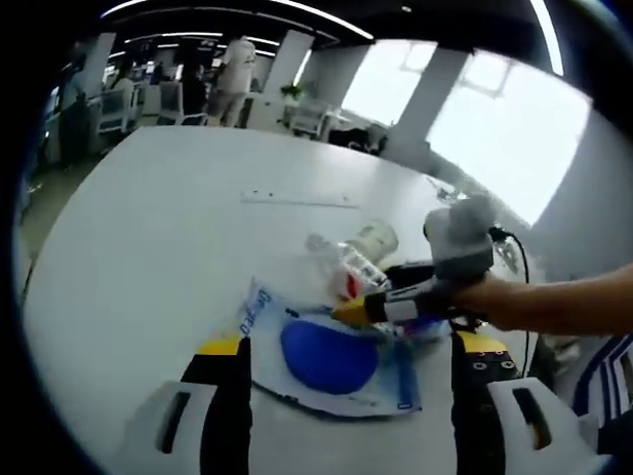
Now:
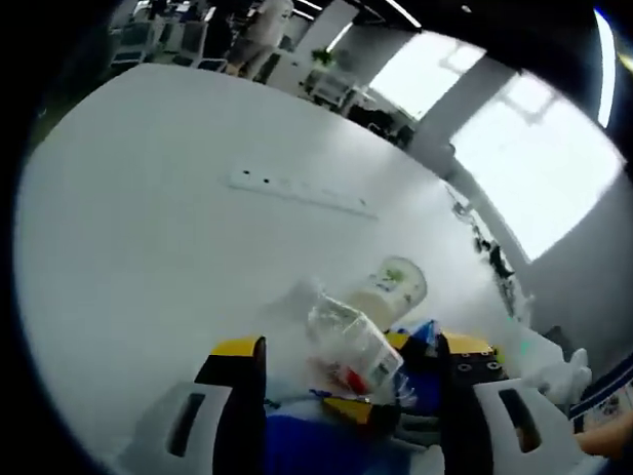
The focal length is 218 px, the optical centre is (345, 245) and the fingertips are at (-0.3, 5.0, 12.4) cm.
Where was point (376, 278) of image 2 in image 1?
[356, 234]
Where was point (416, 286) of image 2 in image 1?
[385, 234]
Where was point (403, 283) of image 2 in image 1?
[374, 232]
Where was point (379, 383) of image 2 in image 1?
[371, 288]
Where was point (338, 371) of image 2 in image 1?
[340, 288]
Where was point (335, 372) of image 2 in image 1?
[339, 290]
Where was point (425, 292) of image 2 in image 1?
[396, 241]
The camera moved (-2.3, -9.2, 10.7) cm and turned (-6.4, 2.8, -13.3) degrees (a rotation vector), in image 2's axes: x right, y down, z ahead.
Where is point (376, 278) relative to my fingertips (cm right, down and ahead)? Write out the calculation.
Same point in image 1: (356, 234)
Lens distortion: small
Without the rotation = (356, 234) rotated by (6.4, -2.8, 13.3) degrees = (351, 211)
Parallax in y = 211 − 278 = -67 px
Pixels from centre = 211 − 245 = -34 px
Depth = (focal length × move down − pixels from centre × move ahead) ÷ parallax = (218 × (-9.2) − (-34) × 10.7) ÷ (-67) = (-2005.6 − (-363.8)) ÷ (-67) = -1641.8 ÷ (-67) = 24.5 cm
Right of the camera = (x − centre x) × depth ÷ focal length = (376 − 345) × 24.5 ÷ 218 = 3.5 cm
Down from the camera = (y − centre y) × depth ÷ focal length = (278 − 245) × 24.5 ÷ 218 = 3.7 cm
From the fingertips = (right, down, depth) − fingertips = (3.5, 3.7, 24.5) − (-0.3, 5.0, 12.4) = (3.8, -1.3, 12.1) cm
Would closing now pinch that exact spot? no
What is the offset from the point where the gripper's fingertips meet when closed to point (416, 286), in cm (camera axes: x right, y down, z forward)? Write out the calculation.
Same point in image 1: (385, 234)
Lens distortion: small
Without the rotation = (385, 234) rotated by (6.4, -2.8, 13.3) degrees = (379, 218)
Parallax in y = 218 − 286 = -68 px
Pixels from centre = 218 − 245 = -27 px
Depth = (focal length × move down − pixels from centre × move ahead) ÷ parallax = (218 × (-9.2) − (-27) × 10.7) ÷ (-68) = (-2005.6 − (-288.9)) ÷ (-68) = -1716.7 ÷ (-68) = 25.2 cm
Right of the camera ≈ 8.6 cm
Down from the camera ≈ 5.0 cm
From the fingertips = (right, down, depth) − fingertips = (8.6, 5.0, 25.2) − (-0.3, 5.0, 12.4) = (8.9, 0.0, 12.8) cm
Would closing now pinch that exact spot? no
